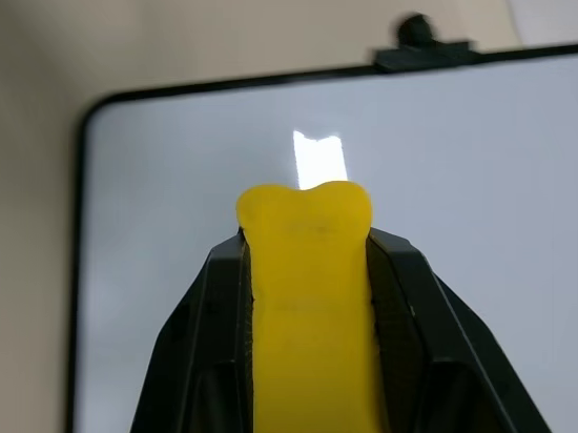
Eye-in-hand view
Is pixel (308, 212) or is pixel (181, 314) the farther one from the camera?
[A] pixel (308, 212)
[B] pixel (181, 314)
Answer:
A
Is pixel (167, 377) or is pixel (335, 355) the farther one from the camera?
[A] pixel (335, 355)
[B] pixel (167, 377)
Answer:
A
Quick one: pixel (327, 305) or pixel (241, 371), which is farther out from the camera?
[A] pixel (327, 305)
[B] pixel (241, 371)
Answer:
A
distance camera pixel (281, 382)
[A] 17.0 centimetres
[B] 7.8 centimetres
Answer:
B
